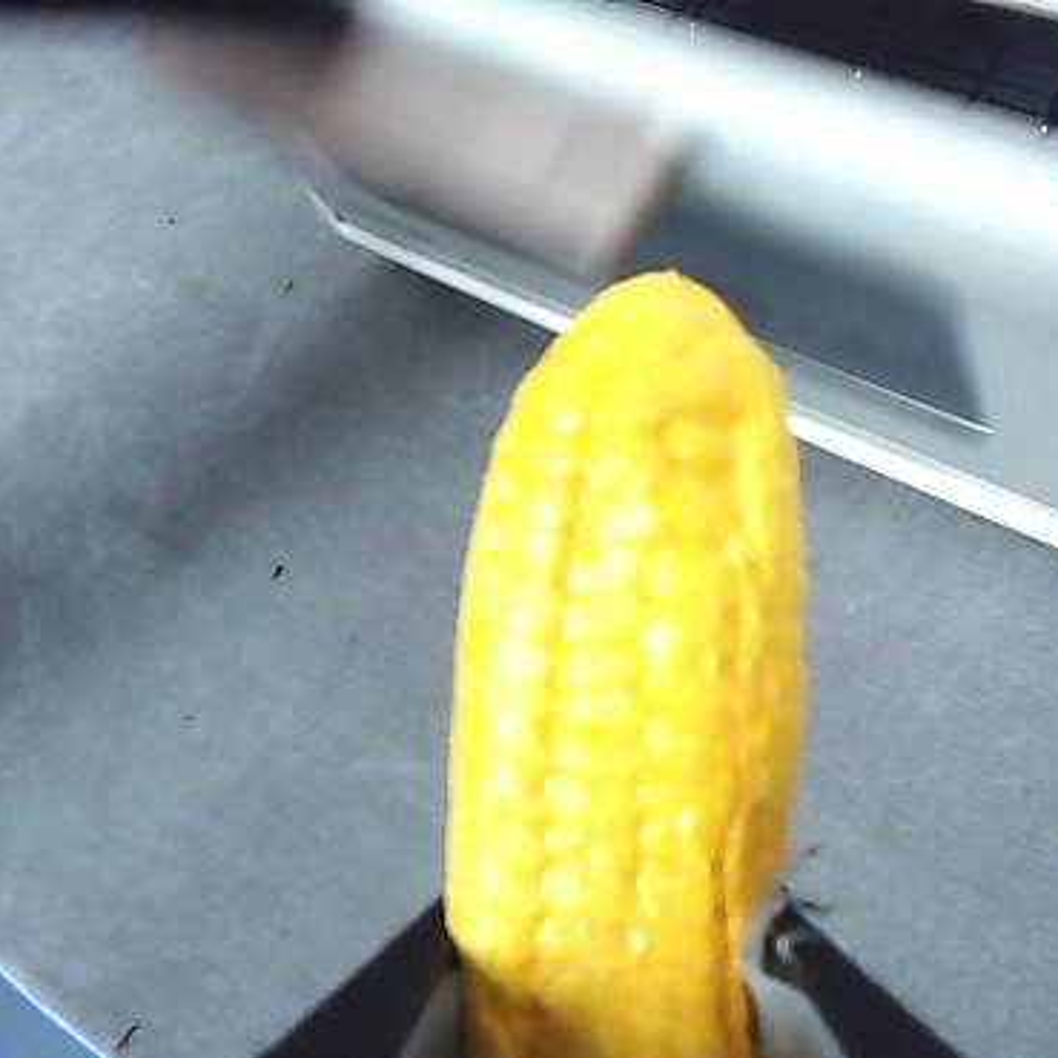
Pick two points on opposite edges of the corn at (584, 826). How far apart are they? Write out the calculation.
Physical size ~ 3.1 cm
Opposite edges: (450, 819), (785, 837)
Size in pixels = sqrt((785 - 450)**2 + (837 - 819)**2) = 335 px
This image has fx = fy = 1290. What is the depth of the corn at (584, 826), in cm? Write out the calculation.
Depth = focal length * physical size / size in pixels = 1290 * 3.1 / 335 = 11.9 cm
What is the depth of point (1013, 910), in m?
0.349
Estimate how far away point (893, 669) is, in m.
0.384
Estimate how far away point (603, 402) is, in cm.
11.6
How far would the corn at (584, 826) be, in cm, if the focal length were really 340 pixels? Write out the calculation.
Depth = focal length * physical size / size in pixels = 340 * 3.1 / 335 = 3.1 cm
